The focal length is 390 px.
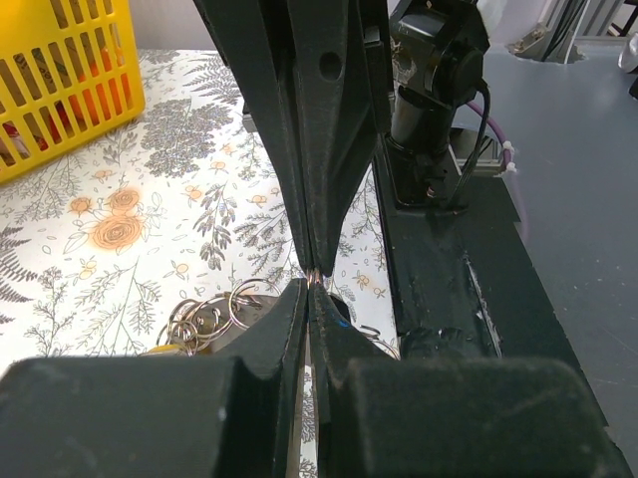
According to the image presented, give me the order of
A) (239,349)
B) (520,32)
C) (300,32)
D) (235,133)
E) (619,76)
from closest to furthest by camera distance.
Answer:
(239,349), (300,32), (235,133), (619,76), (520,32)

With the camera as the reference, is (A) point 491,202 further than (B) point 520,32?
No

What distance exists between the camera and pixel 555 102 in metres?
0.506

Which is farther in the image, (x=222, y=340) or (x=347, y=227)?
(x=347, y=227)

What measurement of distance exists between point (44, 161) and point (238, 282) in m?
0.255

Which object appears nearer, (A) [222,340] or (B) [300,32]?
(B) [300,32]

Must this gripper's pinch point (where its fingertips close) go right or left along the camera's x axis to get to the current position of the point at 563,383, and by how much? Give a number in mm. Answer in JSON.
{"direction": "right", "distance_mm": 22}

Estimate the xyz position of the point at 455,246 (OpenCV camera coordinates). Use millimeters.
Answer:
(125, 3, 340)

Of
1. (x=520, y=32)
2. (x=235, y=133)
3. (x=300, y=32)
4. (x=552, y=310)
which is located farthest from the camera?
(x=520, y=32)

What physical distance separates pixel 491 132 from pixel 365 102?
1.141ft

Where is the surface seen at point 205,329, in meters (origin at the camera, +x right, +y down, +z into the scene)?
(-0.076, 0.063, 0.282)

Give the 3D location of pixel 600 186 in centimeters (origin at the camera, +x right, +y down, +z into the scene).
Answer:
(29.7, -5.7, 39.6)

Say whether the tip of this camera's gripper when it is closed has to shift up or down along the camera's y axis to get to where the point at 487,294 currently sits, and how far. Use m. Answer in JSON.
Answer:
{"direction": "down", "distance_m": 0.023}

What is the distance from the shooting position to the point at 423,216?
1.197 ft

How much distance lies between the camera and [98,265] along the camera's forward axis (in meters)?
0.318

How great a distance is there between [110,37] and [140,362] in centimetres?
43.6

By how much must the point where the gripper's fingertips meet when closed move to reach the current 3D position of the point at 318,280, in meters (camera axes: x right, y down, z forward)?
(0.004, -0.003, 0.006)

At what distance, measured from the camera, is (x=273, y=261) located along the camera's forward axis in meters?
0.325

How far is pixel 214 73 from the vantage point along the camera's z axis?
0.537 meters

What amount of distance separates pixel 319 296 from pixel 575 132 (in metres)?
0.482

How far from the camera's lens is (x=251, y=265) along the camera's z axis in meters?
0.321

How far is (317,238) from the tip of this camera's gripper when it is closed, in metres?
0.021

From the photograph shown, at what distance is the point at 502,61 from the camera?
0.582m

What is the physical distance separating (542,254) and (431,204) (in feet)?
0.341

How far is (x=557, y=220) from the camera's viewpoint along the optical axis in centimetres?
36.3

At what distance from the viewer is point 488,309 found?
297mm

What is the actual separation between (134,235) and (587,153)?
48.3 centimetres
